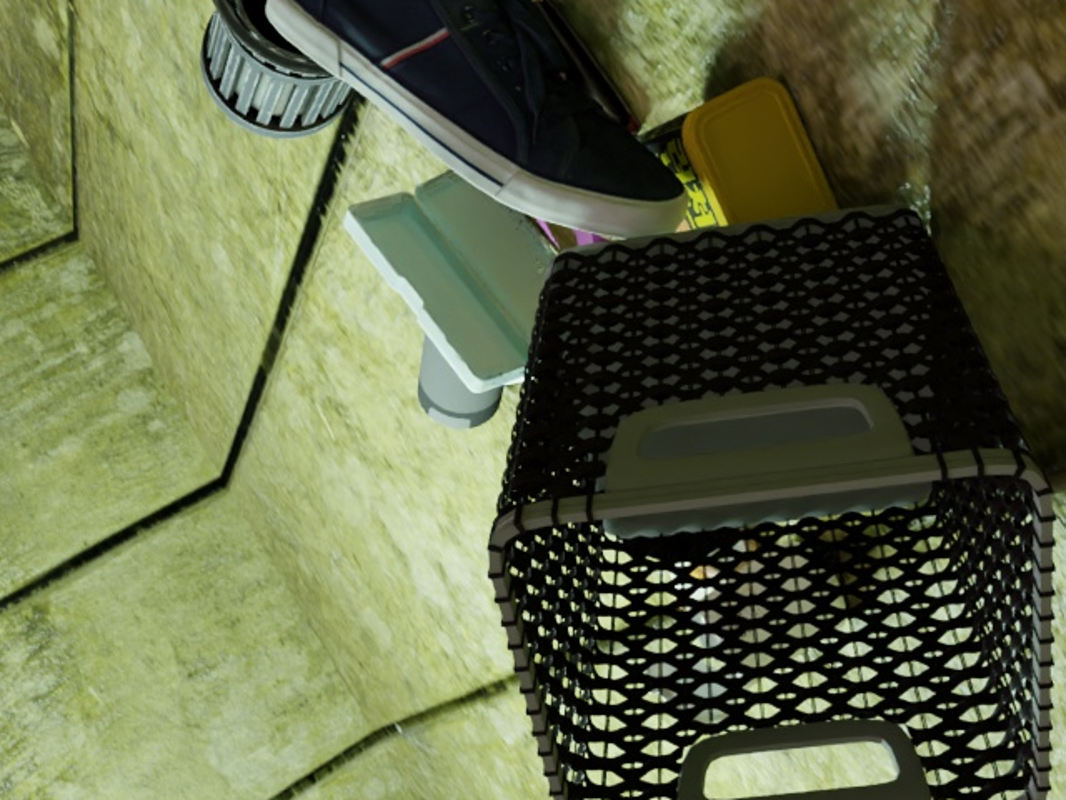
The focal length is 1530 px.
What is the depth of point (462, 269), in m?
1.212
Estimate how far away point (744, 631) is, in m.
1.084
